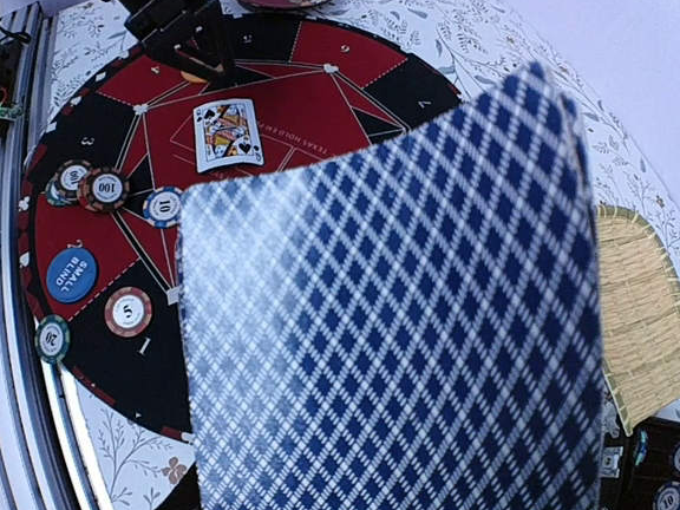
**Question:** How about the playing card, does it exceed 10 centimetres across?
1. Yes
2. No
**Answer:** 2

